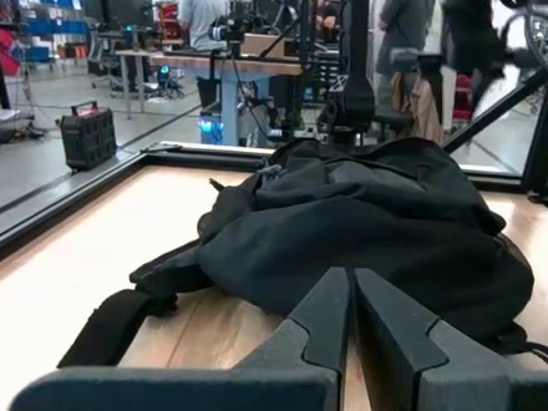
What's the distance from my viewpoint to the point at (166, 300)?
Around 15.1 inches.
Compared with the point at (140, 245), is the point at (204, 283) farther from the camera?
No.
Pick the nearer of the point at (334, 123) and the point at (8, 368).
The point at (8, 368).
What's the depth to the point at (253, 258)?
Around 13.1 inches.
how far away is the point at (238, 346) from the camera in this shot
Around 13.8 inches.
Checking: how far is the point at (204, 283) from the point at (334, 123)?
Around 16.5 inches.
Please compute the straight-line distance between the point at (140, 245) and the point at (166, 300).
Around 5.7 inches.
